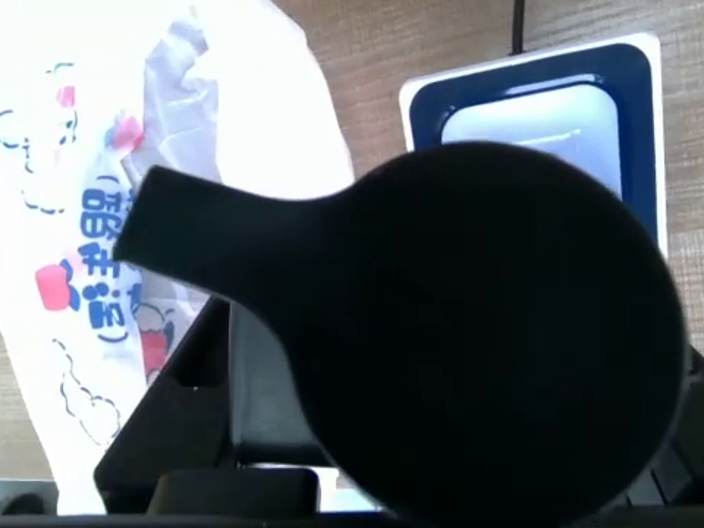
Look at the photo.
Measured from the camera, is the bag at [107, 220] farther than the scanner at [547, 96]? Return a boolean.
True
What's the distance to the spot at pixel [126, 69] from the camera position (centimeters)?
28 centimeters.
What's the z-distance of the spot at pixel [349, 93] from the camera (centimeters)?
25 centimeters.
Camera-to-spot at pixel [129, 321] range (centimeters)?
31 centimeters.
